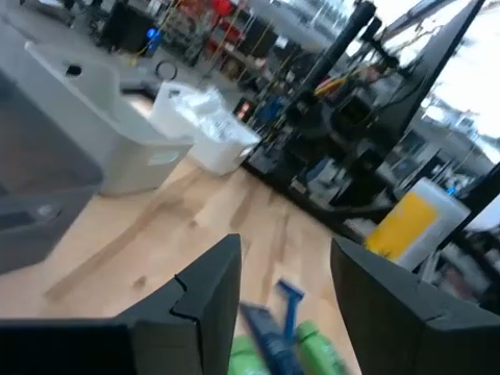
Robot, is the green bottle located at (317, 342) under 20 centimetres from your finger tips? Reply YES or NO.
NO
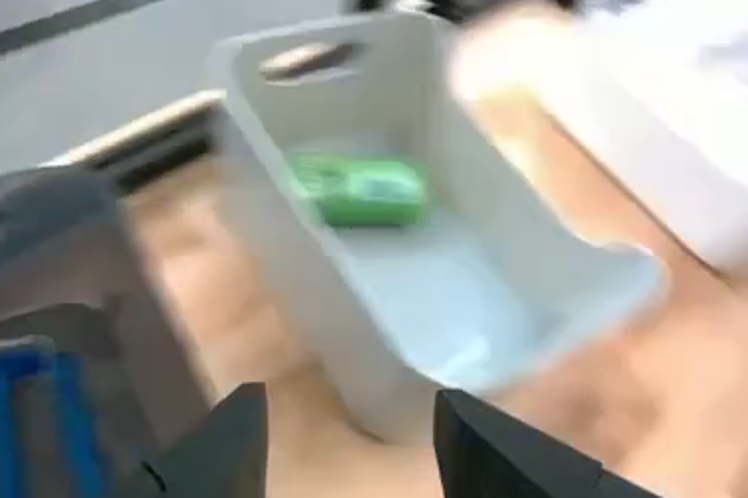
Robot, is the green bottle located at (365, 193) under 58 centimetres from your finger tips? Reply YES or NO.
YES
